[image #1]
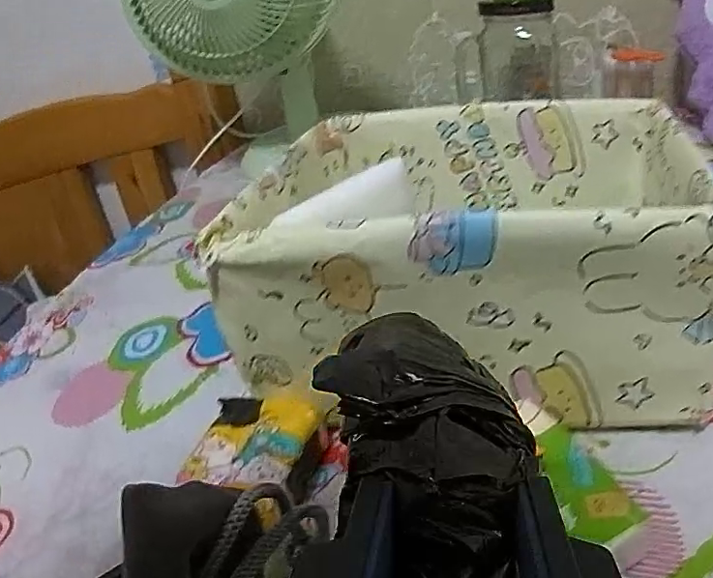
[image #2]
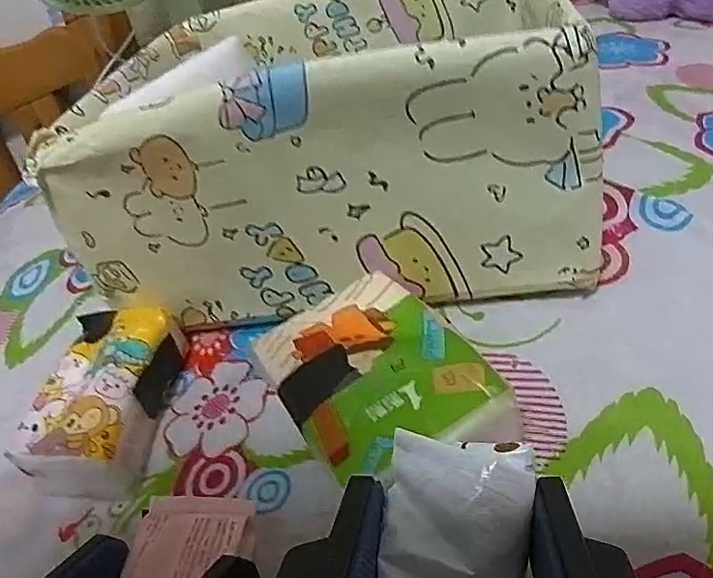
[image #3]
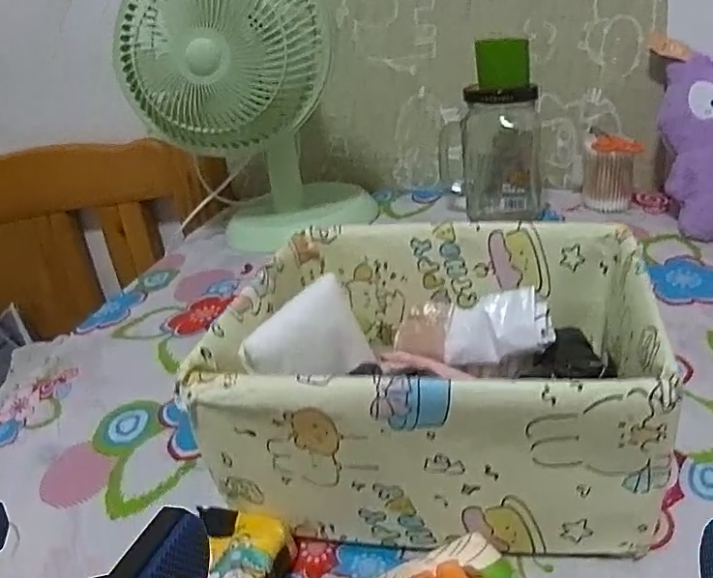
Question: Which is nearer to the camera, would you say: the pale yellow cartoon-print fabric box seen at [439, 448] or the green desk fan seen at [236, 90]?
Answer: pale yellow cartoon-print fabric box

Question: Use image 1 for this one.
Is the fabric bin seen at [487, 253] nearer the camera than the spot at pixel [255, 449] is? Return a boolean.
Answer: true

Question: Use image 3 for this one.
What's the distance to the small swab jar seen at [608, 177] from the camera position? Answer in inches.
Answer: 22.5

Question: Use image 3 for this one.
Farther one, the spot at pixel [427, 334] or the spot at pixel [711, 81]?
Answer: spot at pixel [711, 81]

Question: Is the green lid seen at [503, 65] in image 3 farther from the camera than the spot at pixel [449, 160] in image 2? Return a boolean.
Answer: true

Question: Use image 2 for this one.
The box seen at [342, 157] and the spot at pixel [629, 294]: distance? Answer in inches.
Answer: 4.4

